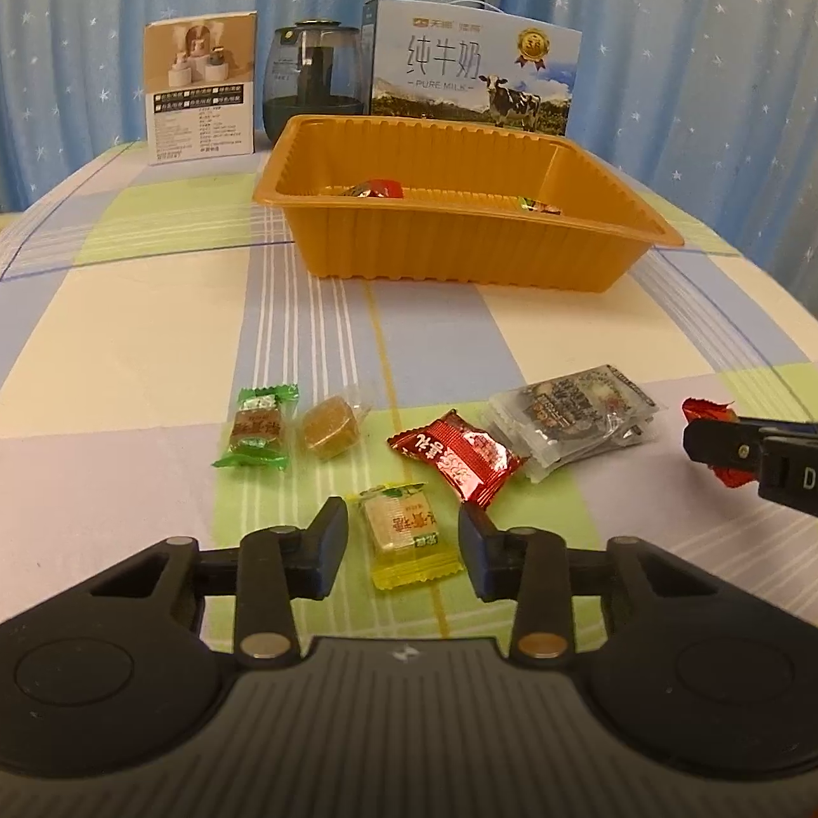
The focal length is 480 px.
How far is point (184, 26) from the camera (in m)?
0.368
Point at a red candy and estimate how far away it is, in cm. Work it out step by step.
Position in the image: (457, 455)
Edge pixels: (422, 427), (502, 486)
Apparent span = √((502 − 422)² + (486 − 427)²) = 99 px
Actual span ≈ 4.0 cm
Distance from the camera = focal length × actual span / apparent span = 480 × 4.0 / 99 = 19.4 cm
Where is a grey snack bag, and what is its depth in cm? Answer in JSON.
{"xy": [576, 414], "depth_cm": 19.5}
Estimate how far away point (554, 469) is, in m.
0.186
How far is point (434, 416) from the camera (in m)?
0.217
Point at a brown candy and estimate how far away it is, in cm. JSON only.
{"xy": [329, 428], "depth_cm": 18.7}
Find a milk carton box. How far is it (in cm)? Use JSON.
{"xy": [473, 69], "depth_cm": 48.3}
